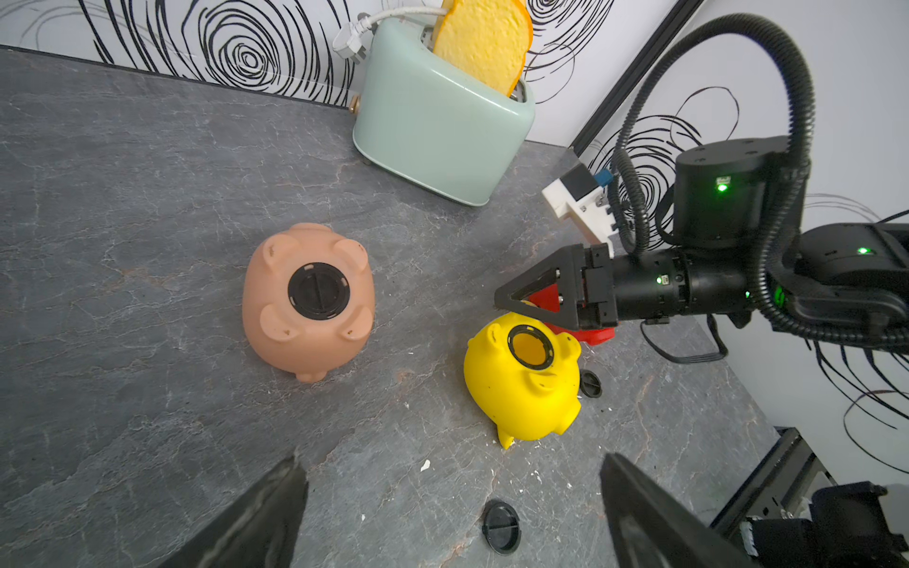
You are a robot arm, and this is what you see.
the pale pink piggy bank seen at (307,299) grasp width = 10 centimeters
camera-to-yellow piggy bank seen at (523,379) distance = 28 centimeters
